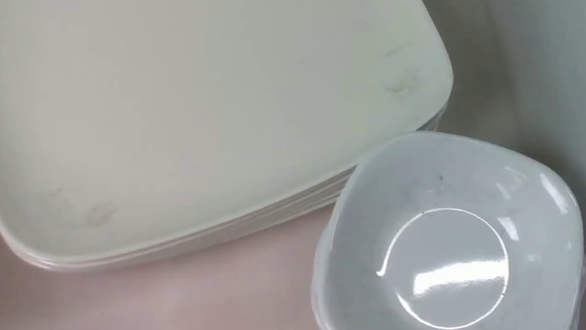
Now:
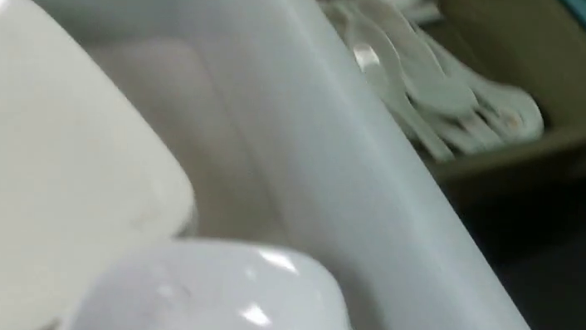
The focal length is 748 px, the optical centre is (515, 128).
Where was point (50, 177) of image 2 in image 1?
[322, 18]
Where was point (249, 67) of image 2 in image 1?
out of view
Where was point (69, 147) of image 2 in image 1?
out of view
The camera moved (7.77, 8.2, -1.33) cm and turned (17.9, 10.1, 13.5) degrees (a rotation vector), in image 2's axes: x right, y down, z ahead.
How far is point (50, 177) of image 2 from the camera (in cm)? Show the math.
Match in image 1: (322, 18)
Lens distortion: small
Without the rotation = (322, 18) rotated by (-17.9, -10.1, -13.5) degrees = (176, 322)
Shift in y = 322 - 177 = 145 px
Pixels from centre = 322 - 128 = 194 px
Depth = (focal length · move down - pixels from centre · move ahead) / shift = (748 · 8.2 - 194 · (-1.33)) / 145 = (6133.6 - (-258.02)) / 145 = 6391.62 / 145 = 44.1 cm
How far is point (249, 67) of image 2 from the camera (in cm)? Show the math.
Match in image 1: out of view, so can't triangulate
Estimated depth ≈ 49.2 cm
